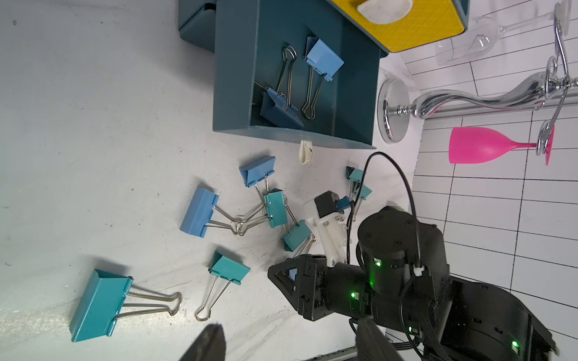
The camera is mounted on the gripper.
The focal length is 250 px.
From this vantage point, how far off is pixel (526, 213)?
67.3cm.

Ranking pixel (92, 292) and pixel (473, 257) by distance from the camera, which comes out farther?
Pixel (473, 257).

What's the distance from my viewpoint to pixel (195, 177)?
29.2cm.

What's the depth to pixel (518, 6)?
52.8cm.

